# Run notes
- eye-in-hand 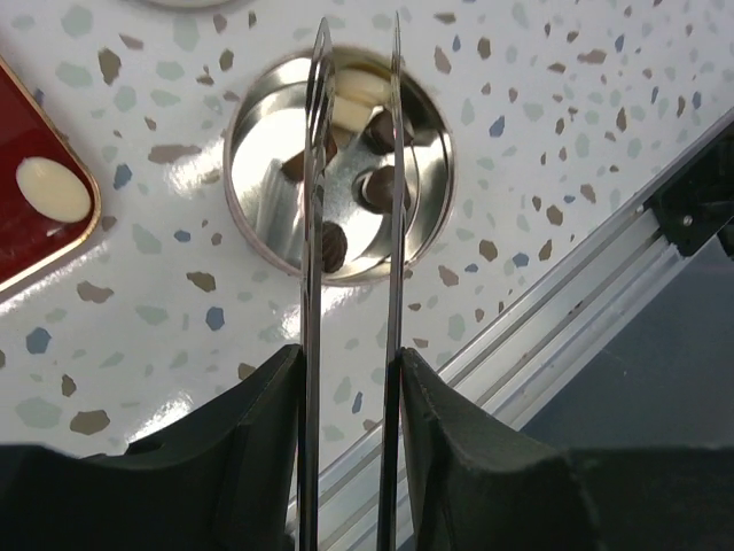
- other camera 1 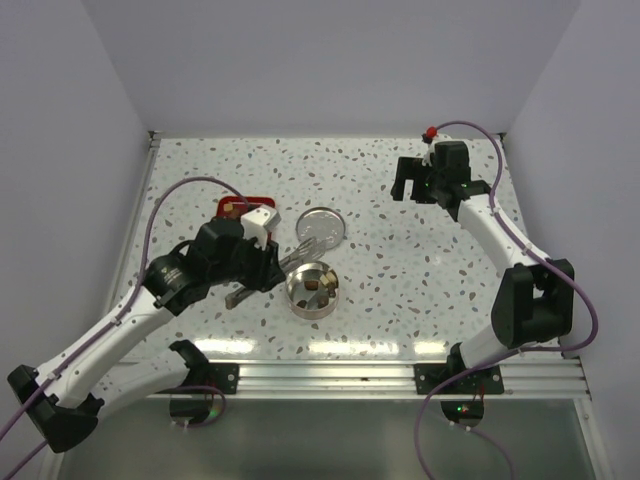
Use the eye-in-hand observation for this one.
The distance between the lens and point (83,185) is 24.7 centimeters.
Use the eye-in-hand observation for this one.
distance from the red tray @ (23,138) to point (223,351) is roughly 16.7 centimeters
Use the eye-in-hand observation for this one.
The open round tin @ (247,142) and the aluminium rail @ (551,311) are 27.3 centimeters apart.
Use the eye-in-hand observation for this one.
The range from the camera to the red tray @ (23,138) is 25.0 centimeters.
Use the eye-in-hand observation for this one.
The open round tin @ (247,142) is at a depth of 28.7 centimeters.
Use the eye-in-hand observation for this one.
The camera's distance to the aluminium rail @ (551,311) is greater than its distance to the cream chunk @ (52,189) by 13.6 centimeters.
